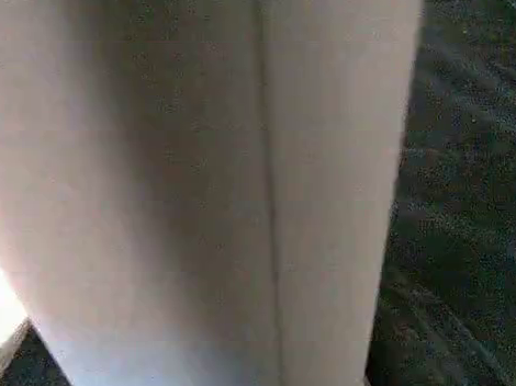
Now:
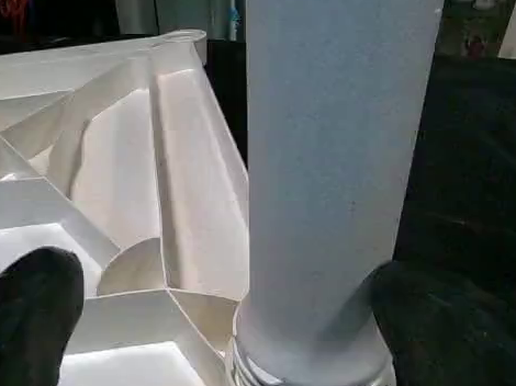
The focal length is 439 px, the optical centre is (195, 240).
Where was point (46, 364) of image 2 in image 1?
on the gripper
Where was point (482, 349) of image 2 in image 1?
on the gripper
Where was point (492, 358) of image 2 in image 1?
on the gripper
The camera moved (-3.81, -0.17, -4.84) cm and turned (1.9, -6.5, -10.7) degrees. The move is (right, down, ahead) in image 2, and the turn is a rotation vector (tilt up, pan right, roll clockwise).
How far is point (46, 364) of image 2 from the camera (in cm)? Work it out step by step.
Match in image 1: it moves with the camera, so can't triangulate
Depth ~ 8.1 cm
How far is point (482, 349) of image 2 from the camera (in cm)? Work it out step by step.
Match in image 1: it moves with the camera, so can't triangulate
Depth ~ 6.6 cm
